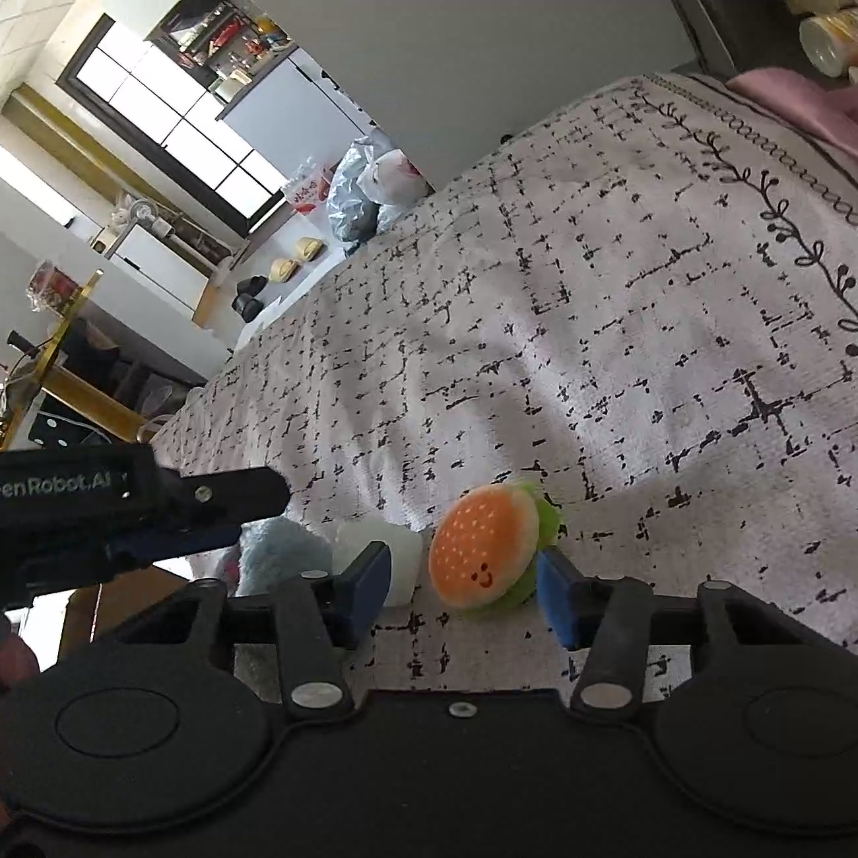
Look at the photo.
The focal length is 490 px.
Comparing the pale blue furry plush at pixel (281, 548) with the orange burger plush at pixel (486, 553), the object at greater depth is the pale blue furry plush.
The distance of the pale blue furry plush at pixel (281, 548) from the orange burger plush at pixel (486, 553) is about 106 millimeters.
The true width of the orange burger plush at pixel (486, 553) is 56 millimeters.
